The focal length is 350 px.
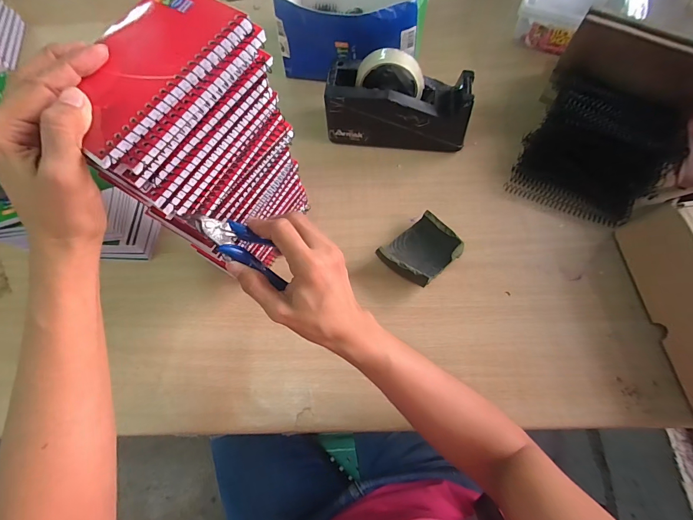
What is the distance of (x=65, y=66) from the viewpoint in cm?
21.4

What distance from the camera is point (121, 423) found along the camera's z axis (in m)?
0.420

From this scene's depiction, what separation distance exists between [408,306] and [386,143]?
26.3 centimetres

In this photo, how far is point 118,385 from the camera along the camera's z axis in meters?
0.445

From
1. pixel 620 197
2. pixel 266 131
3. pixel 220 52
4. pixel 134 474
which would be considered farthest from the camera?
pixel 134 474

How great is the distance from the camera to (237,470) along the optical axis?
0.546 meters

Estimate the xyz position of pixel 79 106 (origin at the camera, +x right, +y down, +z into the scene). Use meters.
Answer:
(-0.161, -0.093, 0.208)

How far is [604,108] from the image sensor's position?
50.2 cm

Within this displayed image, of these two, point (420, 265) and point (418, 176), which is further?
point (418, 176)

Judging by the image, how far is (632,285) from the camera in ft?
1.501

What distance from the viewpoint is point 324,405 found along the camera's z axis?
420 millimetres

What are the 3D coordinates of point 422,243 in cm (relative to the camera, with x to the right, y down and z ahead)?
(10.3, -2.2, 47.0)

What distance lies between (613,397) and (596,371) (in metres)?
0.033

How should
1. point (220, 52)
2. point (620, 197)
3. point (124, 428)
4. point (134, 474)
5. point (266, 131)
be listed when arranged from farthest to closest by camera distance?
1. point (134, 474)
2. point (620, 197)
3. point (124, 428)
4. point (266, 131)
5. point (220, 52)

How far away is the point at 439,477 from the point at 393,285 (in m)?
0.281

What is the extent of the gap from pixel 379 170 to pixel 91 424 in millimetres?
455

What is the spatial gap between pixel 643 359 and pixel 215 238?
527mm

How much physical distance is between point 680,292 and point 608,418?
7.58 inches

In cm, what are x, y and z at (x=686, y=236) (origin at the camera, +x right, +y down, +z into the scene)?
(41.9, -2.9, 42.5)

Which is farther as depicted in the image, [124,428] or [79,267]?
[124,428]

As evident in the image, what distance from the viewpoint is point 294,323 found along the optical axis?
28.8 centimetres

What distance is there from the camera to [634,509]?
82.8 cm

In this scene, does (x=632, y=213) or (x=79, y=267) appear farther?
(x=632, y=213)
